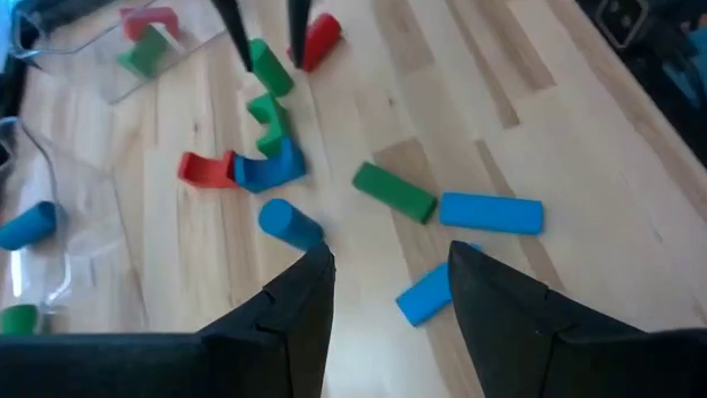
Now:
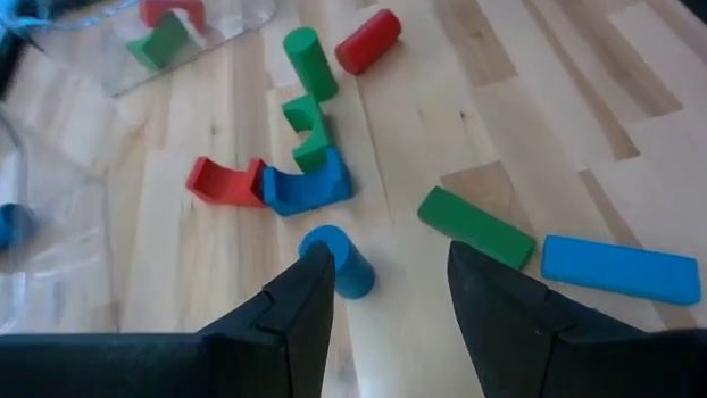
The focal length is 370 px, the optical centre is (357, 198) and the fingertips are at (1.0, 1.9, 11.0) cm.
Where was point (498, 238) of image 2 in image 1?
[409, 198]
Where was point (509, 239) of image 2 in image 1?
[418, 198]
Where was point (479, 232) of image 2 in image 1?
[396, 194]
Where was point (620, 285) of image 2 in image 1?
[491, 225]
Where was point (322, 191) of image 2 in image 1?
[280, 172]
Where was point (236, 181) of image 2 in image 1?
[216, 168]
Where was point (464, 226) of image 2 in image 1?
[386, 191]
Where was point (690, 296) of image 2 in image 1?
[537, 227]
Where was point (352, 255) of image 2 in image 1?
[299, 217]
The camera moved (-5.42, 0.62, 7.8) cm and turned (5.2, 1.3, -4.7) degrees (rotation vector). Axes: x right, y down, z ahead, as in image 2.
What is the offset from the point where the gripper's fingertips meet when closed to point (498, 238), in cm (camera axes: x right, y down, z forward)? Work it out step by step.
Match in image 1: (409, 198)
Lens distortion: small
Without the rotation = (409, 198) rotated by (-5.2, -1.3, 4.7) degrees = (399, 236)
Shift in x = 399 − 498 = -99 px
Pixels from centre = 399 − 357 = 42 px
Depth = (focal length × move right − pixels from centre × move ahead) / shift = (370 × (-5.42) − 42 × 7.8) / (-99) = (-2005.4 − 327.6) / (-99) = -2333 / (-99) = 23.6 cm
Right of the camera = (x − centre x) × depth / focal length = (498 − 357) × 23.6 / 370 = 9.0 cm
Down from the camera = (y − centre y) × depth / focal length = (238 − 198) × 23.6 / 370 = 2.6 cm
From the fingertips = (right, down, depth) − fingertips = (9.0, 2.6, 23.6) − (1.0, 1.9, 11.0) = (8.0, 0.7, 12.6) cm
Between the fingers? no
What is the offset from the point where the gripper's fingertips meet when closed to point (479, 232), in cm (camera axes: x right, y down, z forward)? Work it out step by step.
Match in image 1: (396, 194)
Lens distortion: small
Without the rotation = (396, 194) rotated by (-5.2, -1.3, 4.7) degrees = (386, 230)
Shift in x = 386 − 479 = -93 px
Pixels from centre = 386 − 357 = 29 px
Depth = (focal length × move right − pixels from centre × move ahead) / shift = (370 × (-5.42) − 29 × 7.8) / (-93) = (-2005.4 − 226.2) / (-93) = -2231.6 / (-93) = 24.0 cm
Right of the camera = (x − centre x) × depth / focal length = (479 − 357) × 24.0 / 370 = 7.9 cm
Down from the camera = (y − centre y) × depth / focal length = (232 − 198) × 24.0 / 370 = 2.2 cm
From the fingertips = (right, down, depth) − fingertips = (7.9, 2.2, 24.0) − (1.0, 1.9, 11.0) = (6.9, 0.3, 13.0) cm
Between the fingers? no
